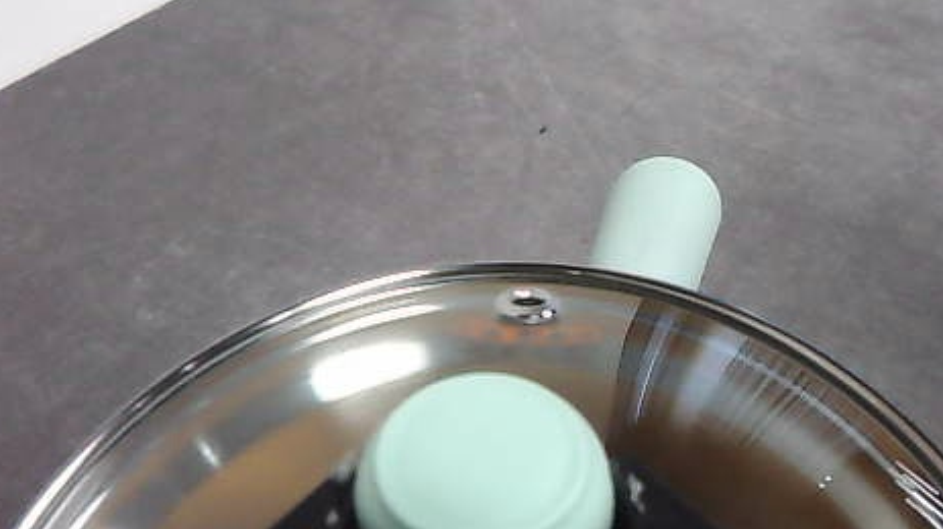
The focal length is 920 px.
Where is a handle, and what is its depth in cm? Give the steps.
Pixel: (662, 210)
Edge pixels: (605, 203), (713, 235)
Span in pixels = sqrt((713 - 605)^2 + (235 - 203)^2) = 113 px
True span: about 2.9 cm
Distance from the camera = focal length * true span / span in pixels = 920 * 2.9 / 113 = 23.6 cm
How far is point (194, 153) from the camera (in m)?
0.482
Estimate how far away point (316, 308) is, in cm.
19.6
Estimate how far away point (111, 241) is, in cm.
43.3
